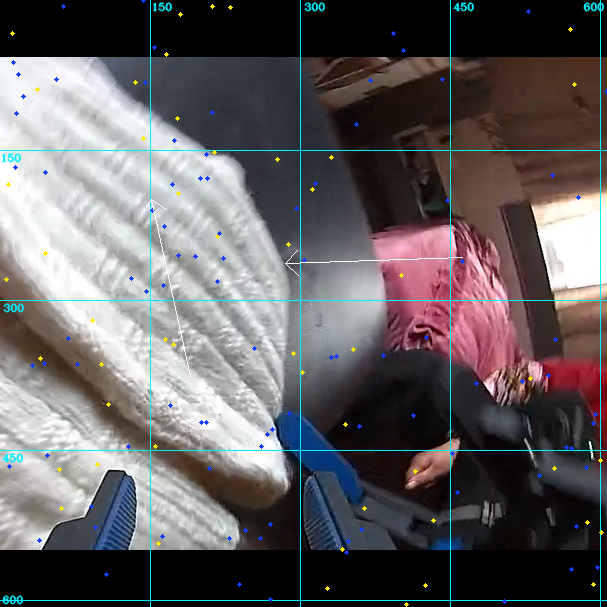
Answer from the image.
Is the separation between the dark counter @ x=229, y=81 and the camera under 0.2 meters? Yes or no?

No

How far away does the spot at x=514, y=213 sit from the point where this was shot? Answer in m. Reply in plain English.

Its depth is about 2.40 meters.

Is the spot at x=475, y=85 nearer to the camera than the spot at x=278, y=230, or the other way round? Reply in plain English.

The spot at x=278, y=230 is closer.

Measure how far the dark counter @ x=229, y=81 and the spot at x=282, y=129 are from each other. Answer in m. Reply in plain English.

The distance is about 0.07 meters.

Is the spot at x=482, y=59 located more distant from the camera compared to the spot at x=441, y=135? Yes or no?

No

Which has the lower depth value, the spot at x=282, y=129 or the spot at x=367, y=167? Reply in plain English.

The nearer one is the spot at x=282, y=129.

